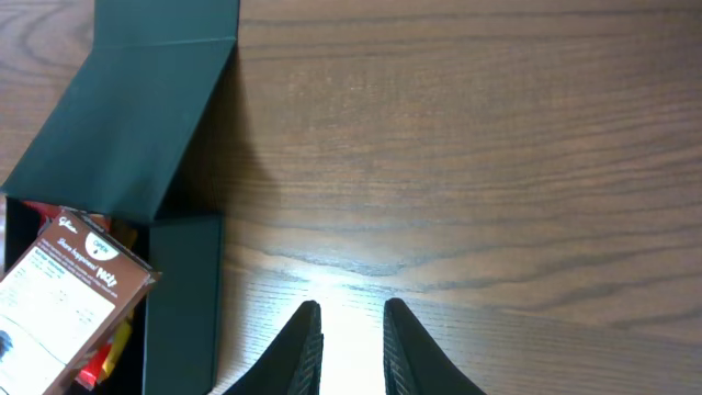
- Say right or left: where are the gripper jaws relative to the brown snack carton at (x=77, y=283) in the photo?
= right
- To back the gripper away from the lid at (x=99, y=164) along the image's horizontal axis, should it move left or right?
= right
- If the camera-carrying gripper advances 6.9 centimeters, do the fingertips travel past the point even with the brown snack carton at (x=77, y=283)? (Y/N)
= N.
- From the brown snack carton at (x=77, y=283), which vertical direction in the image leads to the lid? Say up or down.
= up
